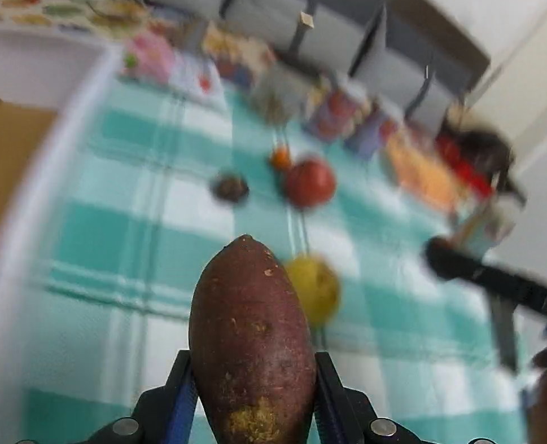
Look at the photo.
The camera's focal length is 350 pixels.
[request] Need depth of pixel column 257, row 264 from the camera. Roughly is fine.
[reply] 11 centimeters from the camera.
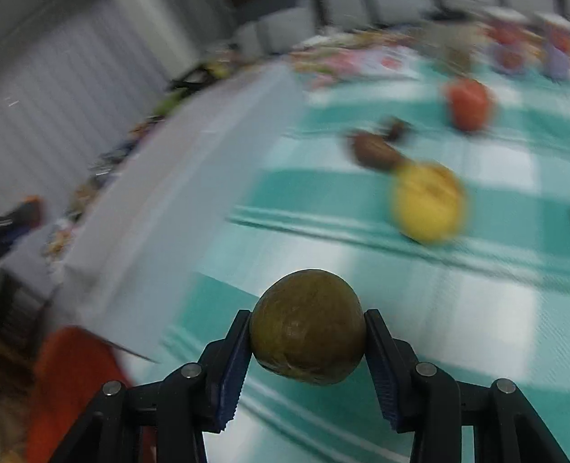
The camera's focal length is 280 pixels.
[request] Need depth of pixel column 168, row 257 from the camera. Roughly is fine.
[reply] 31 centimeters from the camera.
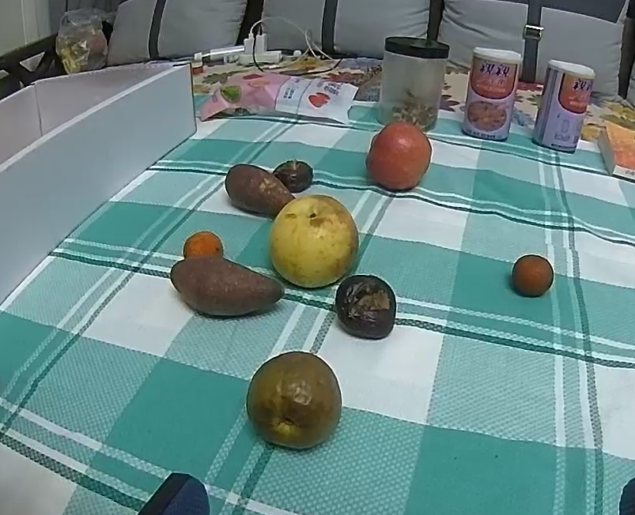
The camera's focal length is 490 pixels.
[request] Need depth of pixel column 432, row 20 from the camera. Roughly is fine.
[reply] 134 centimeters from the camera.
